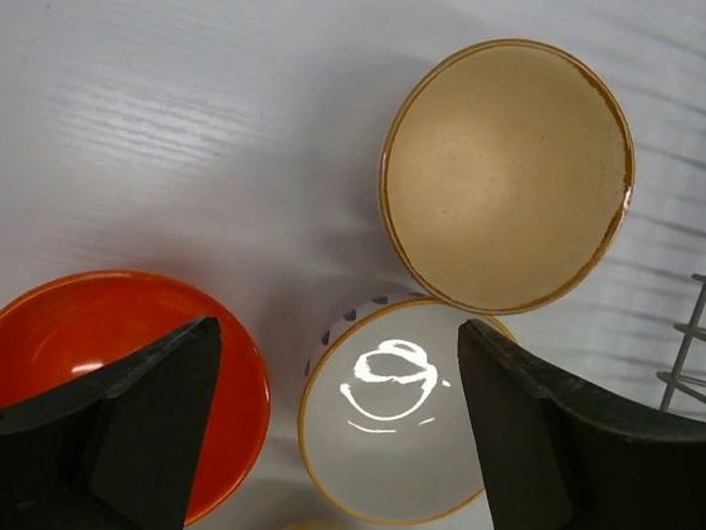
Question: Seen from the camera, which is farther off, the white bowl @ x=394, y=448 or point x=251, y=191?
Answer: the white bowl @ x=394, y=448

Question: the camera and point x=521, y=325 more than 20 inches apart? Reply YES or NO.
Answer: NO

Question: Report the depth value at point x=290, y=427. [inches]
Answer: 10.3 inches

